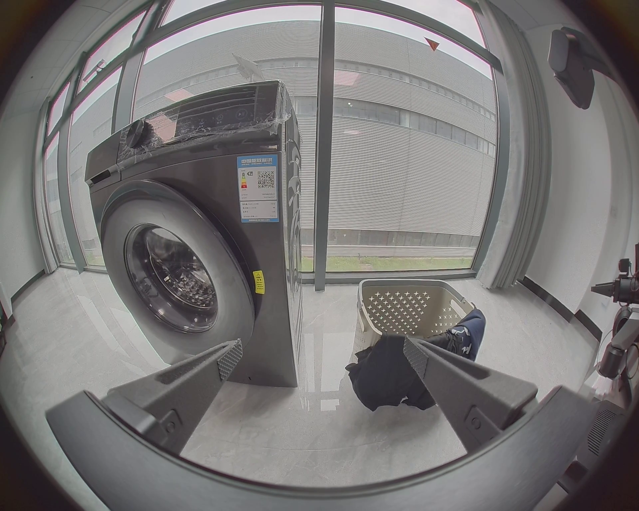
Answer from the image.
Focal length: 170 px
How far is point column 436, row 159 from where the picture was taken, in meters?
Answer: approx. 0.938 meters
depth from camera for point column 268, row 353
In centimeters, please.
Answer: approx. 42.6 centimeters
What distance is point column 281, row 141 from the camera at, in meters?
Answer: approx. 0.233 meters
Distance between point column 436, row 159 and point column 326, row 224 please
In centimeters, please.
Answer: approx. 89.7 centimeters
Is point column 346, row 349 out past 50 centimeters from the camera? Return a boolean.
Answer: true
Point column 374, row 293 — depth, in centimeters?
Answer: approx. 60.0 centimeters
